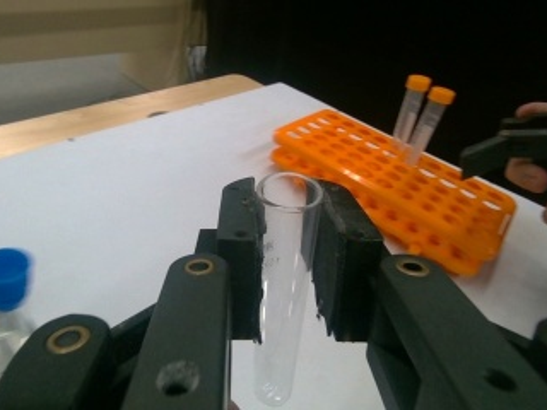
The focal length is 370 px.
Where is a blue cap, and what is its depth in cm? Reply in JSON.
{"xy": [5, 262], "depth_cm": 13.0}
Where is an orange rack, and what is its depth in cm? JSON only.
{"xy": [445, 214], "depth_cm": 34.3}
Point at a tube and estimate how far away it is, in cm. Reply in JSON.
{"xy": [288, 192], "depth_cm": 10.0}
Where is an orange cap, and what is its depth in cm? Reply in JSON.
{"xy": [441, 96], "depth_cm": 35.8}
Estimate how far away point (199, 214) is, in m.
0.360
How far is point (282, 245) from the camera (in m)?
0.091
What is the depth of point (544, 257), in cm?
39.3
